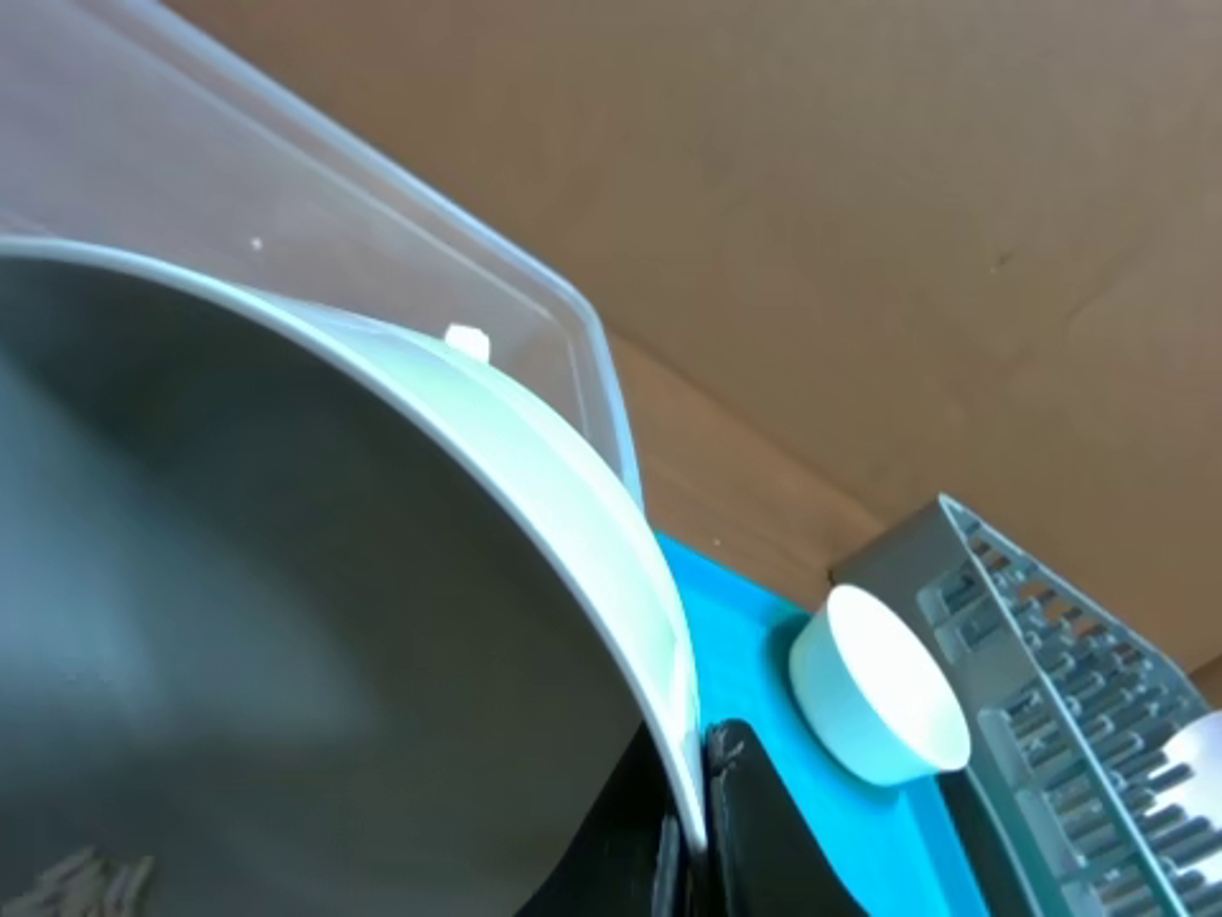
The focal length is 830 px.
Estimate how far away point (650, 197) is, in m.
0.60
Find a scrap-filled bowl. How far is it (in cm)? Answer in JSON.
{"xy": [283, 638], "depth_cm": 13.6}
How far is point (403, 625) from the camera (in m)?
0.14
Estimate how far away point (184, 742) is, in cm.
13.1
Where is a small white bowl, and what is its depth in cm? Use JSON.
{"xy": [856, 714], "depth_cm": 43.0}
